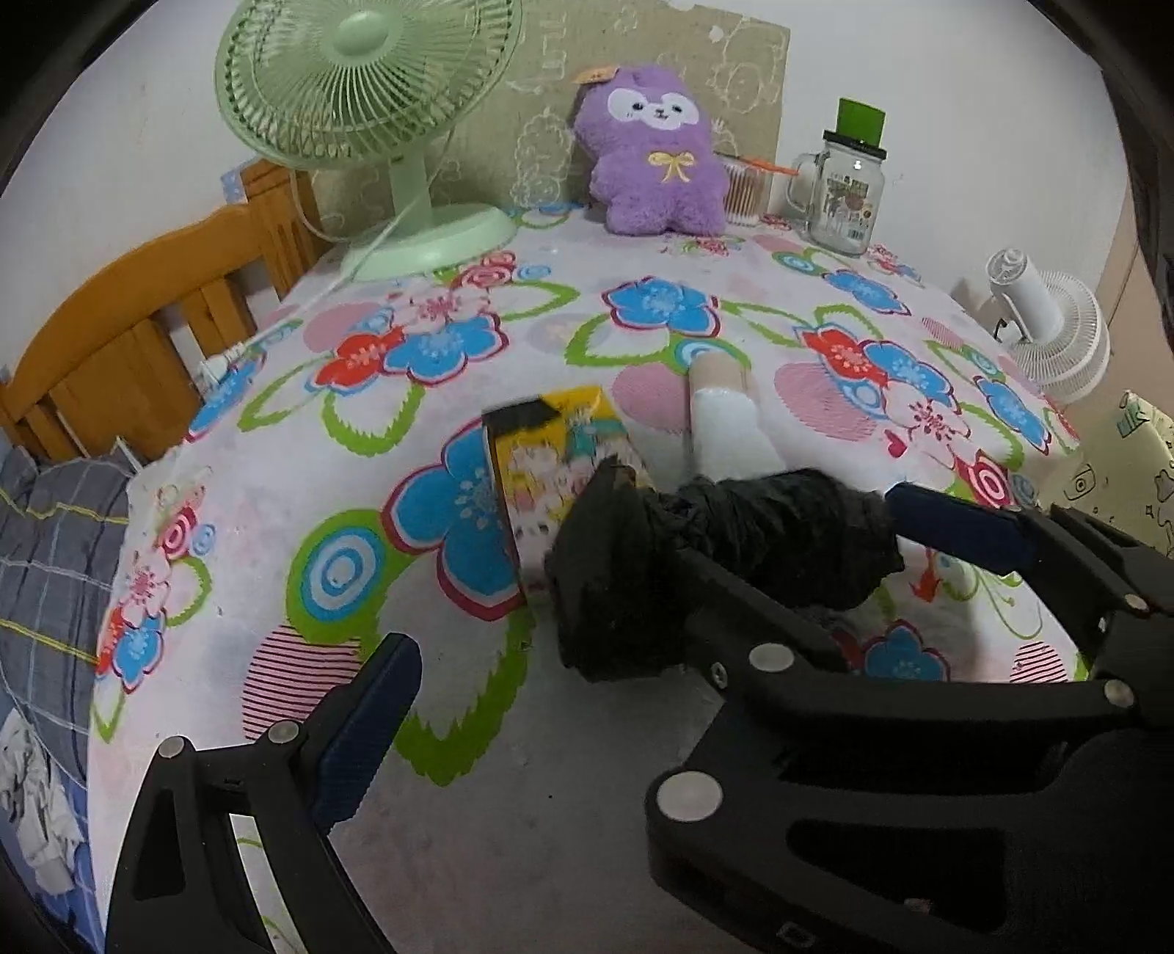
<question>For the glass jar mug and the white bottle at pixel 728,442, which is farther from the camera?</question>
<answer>the glass jar mug</answer>
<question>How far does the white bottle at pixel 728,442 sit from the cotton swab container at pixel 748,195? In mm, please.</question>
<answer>404 millimetres</answer>
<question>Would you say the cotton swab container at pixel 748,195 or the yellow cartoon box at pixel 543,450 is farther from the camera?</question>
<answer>the cotton swab container</answer>
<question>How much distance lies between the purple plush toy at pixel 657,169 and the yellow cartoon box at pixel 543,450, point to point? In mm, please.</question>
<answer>338 millimetres</answer>
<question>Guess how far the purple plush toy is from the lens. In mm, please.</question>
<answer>316 millimetres</answer>
